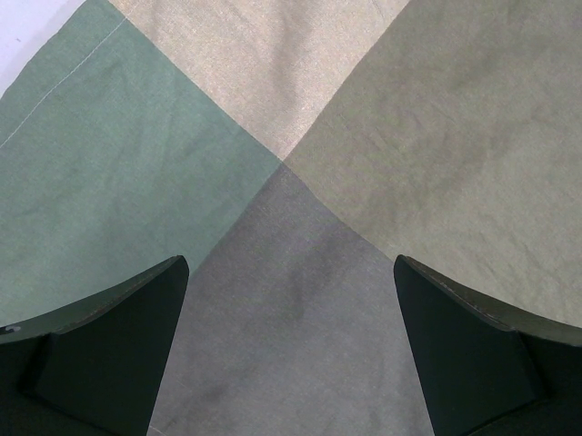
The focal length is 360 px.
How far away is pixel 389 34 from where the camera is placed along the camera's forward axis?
239 millimetres

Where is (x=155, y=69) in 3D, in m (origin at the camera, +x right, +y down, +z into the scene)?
(-0.087, -0.097, 0.222)

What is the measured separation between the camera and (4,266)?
0.726 feet

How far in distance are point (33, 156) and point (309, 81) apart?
7.03 inches

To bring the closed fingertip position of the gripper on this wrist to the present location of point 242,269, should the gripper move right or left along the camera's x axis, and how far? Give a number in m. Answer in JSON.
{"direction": "left", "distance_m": 0.031}

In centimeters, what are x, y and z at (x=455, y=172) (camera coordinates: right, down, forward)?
(11.3, -3.6, 24.7)

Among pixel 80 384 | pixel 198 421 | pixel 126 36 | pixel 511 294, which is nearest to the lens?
pixel 80 384

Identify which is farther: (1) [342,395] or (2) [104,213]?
(1) [342,395]

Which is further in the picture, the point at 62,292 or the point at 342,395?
the point at 342,395

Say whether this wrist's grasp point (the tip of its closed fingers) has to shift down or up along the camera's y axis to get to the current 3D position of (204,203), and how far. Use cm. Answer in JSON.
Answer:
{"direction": "up", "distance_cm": 3.1}

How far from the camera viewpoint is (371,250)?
9.49 inches

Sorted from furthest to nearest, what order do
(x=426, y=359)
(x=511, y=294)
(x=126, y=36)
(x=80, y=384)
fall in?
(x=511, y=294), (x=126, y=36), (x=426, y=359), (x=80, y=384)

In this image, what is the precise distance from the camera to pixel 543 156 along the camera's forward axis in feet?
0.84

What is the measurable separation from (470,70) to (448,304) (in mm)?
213

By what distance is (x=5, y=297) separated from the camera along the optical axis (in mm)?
223

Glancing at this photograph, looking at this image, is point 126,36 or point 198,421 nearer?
point 126,36

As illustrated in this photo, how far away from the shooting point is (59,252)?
22.4 cm

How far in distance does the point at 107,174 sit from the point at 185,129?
57mm

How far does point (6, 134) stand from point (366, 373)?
0.915 ft

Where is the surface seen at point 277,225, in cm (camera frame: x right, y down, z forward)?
(-1.0, 0.1, 23.2)

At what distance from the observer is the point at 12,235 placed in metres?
0.22

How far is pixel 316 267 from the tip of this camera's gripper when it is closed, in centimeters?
8.9

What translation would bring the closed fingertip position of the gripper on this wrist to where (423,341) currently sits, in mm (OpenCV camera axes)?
(45, 22, -31)

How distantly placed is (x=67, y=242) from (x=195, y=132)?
0.11 metres

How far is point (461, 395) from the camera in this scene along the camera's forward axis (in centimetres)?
9.2

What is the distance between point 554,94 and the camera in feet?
0.83

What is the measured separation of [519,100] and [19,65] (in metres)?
0.33
